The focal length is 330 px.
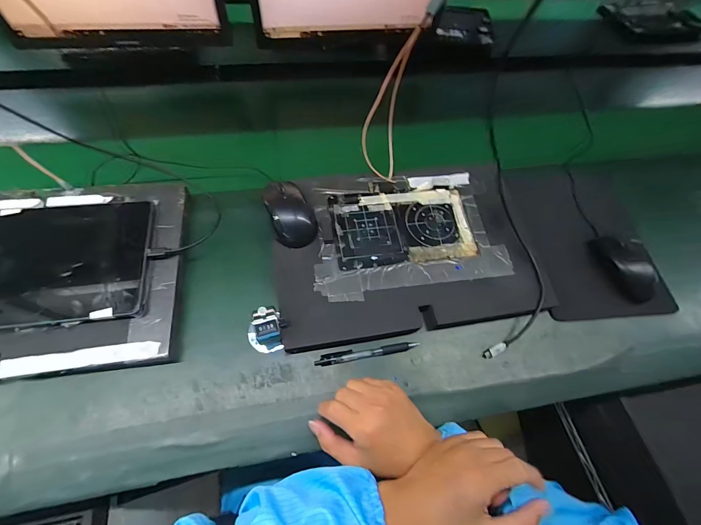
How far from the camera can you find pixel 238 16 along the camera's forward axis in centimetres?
69.1

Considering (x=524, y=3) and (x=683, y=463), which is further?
(x=524, y=3)

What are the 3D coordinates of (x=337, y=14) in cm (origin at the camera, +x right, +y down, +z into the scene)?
(-2.7, -49.9, 67.0)

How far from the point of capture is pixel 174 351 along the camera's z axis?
16.15 inches

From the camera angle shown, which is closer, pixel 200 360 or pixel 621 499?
pixel 200 360

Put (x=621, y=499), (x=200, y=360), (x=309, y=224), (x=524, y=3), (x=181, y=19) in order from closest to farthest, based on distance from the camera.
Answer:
(x=200, y=360)
(x=309, y=224)
(x=621, y=499)
(x=181, y=19)
(x=524, y=3)

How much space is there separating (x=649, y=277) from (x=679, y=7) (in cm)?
87.3

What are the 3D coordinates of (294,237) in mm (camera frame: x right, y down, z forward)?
(-80, -35, 474)

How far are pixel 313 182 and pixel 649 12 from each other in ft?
3.23

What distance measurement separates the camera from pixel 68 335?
0.40 m

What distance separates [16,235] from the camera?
434 millimetres

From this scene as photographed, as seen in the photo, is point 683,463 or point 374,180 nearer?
point 374,180

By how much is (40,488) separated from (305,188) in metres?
0.47

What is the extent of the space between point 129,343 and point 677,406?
2.840 feet

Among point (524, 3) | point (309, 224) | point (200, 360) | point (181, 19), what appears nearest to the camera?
point (200, 360)

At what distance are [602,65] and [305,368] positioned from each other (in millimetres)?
1021

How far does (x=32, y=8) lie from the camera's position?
0.54 metres

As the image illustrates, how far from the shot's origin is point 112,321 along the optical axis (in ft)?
1.33

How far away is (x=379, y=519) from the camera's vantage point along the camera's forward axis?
30.7 centimetres

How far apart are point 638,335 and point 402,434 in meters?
0.44

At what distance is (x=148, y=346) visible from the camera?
401mm

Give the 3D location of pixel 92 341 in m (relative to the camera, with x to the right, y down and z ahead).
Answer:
(-0.308, 0.095, 0.398)

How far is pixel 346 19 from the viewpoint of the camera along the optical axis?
671mm
